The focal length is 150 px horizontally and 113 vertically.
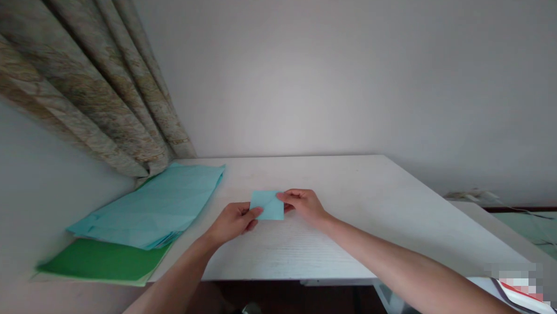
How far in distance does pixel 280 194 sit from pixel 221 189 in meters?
0.200

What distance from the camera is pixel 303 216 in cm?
31.3

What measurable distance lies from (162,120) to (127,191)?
294mm

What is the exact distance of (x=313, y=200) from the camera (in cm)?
32.6

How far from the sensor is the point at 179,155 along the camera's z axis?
0.592 m

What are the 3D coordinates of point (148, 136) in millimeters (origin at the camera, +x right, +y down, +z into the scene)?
(-341, -73, 366)

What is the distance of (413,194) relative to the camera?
435mm

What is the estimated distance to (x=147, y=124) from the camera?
358mm

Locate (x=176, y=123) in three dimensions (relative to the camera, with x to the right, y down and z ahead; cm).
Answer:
(-34.1, -14.9, 46.7)

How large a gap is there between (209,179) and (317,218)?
34.8cm

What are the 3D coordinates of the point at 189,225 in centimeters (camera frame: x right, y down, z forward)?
(-20.3, 20.4, 33.7)

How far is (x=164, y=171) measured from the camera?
50.4 cm

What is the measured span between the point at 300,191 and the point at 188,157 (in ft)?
1.693

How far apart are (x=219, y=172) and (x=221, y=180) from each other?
0.145 feet

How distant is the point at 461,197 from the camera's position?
3.189 ft

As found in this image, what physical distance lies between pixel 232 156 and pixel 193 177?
24.5cm

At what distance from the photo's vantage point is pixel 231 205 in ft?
1.011

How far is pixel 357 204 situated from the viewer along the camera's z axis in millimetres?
404
